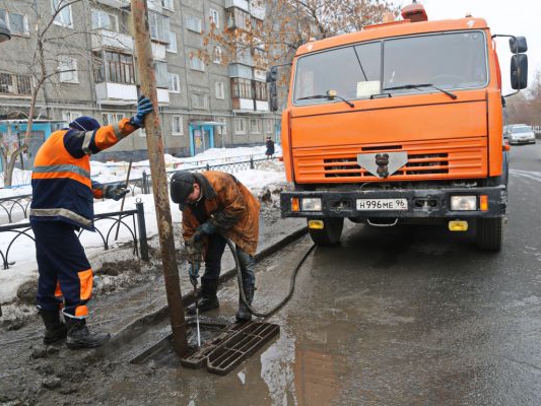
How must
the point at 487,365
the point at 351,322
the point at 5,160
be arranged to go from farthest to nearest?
the point at 5,160, the point at 351,322, the point at 487,365

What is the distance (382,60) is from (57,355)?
14.0ft

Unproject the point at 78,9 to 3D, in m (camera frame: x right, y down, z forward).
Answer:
(-9.42, -9.49, 21.22)

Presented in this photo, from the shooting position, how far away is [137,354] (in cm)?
328

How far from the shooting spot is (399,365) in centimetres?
295

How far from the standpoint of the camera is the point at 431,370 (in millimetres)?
2866

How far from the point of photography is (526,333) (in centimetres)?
330

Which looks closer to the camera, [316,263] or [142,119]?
[142,119]

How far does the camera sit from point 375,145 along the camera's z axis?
4525mm

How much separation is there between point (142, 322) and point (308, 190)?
2357mm

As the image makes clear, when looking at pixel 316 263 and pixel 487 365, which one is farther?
pixel 316 263

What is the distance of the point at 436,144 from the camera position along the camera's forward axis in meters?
4.33

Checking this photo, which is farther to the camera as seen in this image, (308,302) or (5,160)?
(5,160)

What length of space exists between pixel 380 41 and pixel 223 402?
4.15m

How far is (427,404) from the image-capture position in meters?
2.51

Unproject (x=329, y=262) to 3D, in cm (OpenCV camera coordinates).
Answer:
(73, 74, 542)

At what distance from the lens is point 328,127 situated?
473cm

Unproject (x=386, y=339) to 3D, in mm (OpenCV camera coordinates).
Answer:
(881, 1041, 3349)

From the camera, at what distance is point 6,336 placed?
3.53 metres

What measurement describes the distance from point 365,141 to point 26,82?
19.2 meters

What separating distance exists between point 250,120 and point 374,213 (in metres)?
32.5

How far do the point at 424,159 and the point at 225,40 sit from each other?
37.4ft

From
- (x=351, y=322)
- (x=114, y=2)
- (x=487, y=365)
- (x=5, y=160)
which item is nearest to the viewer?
(x=487, y=365)
